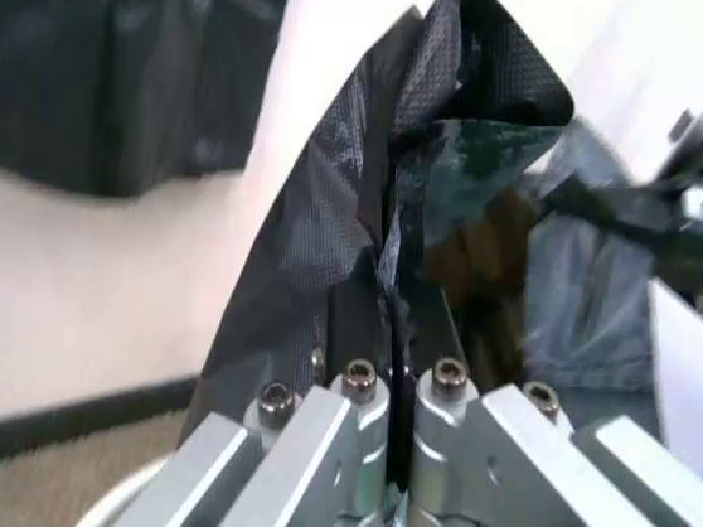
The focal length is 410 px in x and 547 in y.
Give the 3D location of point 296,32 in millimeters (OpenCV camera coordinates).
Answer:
(-60, -191, 448)

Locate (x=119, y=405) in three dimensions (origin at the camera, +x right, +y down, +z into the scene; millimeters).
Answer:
(-326, 150, 558)

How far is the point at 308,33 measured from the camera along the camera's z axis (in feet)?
1.500

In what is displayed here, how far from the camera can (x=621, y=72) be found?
935 mm

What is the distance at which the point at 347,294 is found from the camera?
11.6 cm

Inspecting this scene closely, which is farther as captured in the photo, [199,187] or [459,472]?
[199,187]

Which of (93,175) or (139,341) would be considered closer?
(93,175)

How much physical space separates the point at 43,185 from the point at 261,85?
20.2cm

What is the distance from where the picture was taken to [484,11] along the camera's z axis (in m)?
0.125

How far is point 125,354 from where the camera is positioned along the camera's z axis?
52.9cm

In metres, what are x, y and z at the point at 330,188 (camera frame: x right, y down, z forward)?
(-0.007, -0.018, 0.135)

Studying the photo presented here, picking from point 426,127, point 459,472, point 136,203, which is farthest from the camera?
point 136,203

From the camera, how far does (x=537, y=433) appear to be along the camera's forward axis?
0.232 feet

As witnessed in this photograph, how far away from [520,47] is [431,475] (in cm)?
9.4

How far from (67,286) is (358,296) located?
447 mm

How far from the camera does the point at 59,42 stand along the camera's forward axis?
26.5 cm

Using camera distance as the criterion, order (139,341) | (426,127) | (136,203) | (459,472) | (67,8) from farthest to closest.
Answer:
1. (139,341)
2. (136,203)
3. (67,8)
4. (426,127)
5. (459,472)

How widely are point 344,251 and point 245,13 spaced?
0.276 metres

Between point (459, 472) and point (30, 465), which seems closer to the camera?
point (459, 472)

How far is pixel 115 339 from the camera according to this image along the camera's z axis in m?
0.507

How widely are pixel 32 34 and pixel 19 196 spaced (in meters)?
0.160

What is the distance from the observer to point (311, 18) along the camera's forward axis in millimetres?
451

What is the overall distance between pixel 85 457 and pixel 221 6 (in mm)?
469
